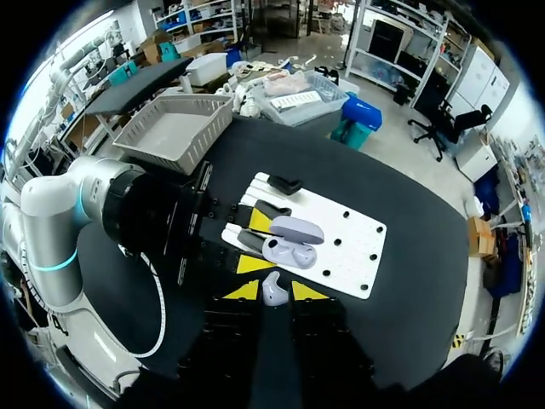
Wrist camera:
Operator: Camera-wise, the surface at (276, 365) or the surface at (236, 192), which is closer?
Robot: The surface at (276, 365) is nearer the lens.
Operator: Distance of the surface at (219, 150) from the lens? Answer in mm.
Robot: Close to 414 mm.
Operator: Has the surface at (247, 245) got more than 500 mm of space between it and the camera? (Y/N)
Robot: N
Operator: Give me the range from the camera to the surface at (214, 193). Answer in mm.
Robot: Roughly 364 mm.
